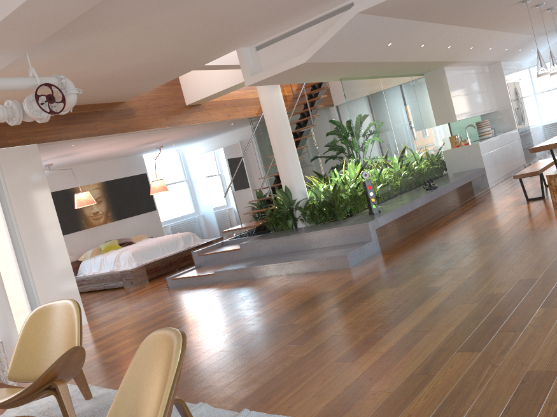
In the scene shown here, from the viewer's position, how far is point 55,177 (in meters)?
10.8

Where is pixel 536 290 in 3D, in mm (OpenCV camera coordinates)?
(1723, 549, 3769)

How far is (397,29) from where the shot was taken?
661cm

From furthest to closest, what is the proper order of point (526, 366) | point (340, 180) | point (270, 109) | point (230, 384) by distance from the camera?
point (340, 180) > point (270, 109) > point (230, 384) > point (526, 366)

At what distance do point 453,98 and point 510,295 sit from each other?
6.95 metres

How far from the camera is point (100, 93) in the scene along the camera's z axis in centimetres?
697

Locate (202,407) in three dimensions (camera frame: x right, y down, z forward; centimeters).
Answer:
(-43, 113, 322)

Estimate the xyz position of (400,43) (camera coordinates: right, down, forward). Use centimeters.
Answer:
(155, -210, 715)

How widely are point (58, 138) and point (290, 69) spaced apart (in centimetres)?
306

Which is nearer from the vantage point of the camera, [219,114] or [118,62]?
[118,62]

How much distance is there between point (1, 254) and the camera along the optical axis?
262 inches

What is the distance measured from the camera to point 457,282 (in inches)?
176

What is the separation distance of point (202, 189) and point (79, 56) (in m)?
8.42

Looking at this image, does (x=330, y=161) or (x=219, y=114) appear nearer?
(x=219, y=114)

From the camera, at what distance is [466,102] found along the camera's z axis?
10583mm

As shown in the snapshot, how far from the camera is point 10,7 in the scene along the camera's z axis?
360cm

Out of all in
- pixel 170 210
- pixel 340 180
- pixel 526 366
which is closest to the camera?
pixel 526 366

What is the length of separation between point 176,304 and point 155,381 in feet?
15.3

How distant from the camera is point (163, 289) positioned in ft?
26.4

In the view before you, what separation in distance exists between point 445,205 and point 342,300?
483cm

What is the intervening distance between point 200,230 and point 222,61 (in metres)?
6.92

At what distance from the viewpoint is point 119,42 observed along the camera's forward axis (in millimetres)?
5117

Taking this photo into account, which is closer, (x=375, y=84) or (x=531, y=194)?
(x=531, y=194)
